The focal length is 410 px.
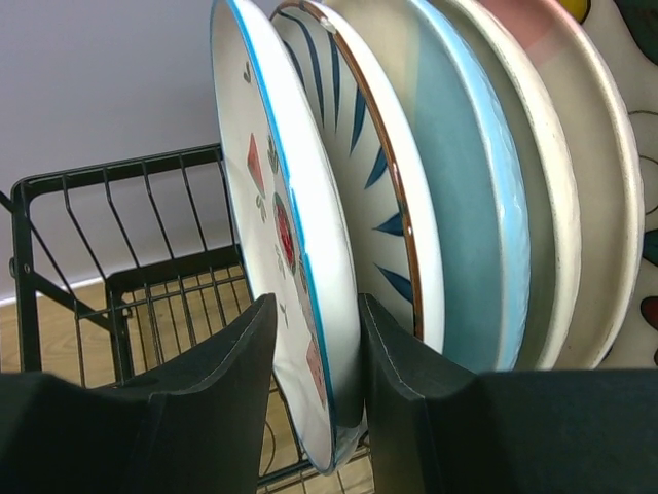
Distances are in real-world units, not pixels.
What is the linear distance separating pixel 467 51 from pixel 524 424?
0.374 ft

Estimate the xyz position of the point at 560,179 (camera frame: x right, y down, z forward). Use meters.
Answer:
(0.065, -0.020, 0.114)

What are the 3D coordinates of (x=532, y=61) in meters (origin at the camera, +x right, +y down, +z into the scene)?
(0.065, -0.061, 0.129)

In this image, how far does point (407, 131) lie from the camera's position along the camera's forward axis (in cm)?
11.3

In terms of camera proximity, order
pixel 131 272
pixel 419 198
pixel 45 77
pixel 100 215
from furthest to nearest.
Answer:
1. pixel 131 272
2. pixel 100 215
3. pixel 45 77
4. pixel 419 198

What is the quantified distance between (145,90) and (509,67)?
0.24 meters

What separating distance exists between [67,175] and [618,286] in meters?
0.28

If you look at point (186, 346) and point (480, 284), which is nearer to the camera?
point (480, 284)

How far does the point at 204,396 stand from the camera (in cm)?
6.6

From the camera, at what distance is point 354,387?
11.9 centimetres

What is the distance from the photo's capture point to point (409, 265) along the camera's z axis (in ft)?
0.36

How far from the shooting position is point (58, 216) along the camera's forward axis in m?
0.35

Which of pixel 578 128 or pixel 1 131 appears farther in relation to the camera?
pixel 1 131

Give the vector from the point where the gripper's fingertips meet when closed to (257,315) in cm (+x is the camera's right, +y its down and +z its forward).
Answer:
(-1.5, -0.1, -3.2)

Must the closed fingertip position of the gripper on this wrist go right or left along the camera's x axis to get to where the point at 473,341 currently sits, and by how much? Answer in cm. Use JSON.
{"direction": "right", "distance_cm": 5.0}

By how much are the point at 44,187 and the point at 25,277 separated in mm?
57

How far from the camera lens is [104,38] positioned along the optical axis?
22.9cm

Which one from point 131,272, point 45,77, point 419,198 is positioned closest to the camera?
point 419,198

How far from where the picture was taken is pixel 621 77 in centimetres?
13.5

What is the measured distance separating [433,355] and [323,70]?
12.2 cm

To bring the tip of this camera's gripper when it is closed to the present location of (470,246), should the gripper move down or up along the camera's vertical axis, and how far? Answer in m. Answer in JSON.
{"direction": "up", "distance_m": 0.020}

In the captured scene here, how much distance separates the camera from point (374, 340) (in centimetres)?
9.9

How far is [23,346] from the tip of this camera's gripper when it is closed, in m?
0.17

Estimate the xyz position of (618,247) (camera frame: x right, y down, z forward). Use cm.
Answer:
(8.9, -0.1, 12.4)

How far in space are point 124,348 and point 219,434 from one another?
385 millimetres

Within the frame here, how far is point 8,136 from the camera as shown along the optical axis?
266 millimetres

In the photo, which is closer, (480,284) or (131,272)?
(480,284)
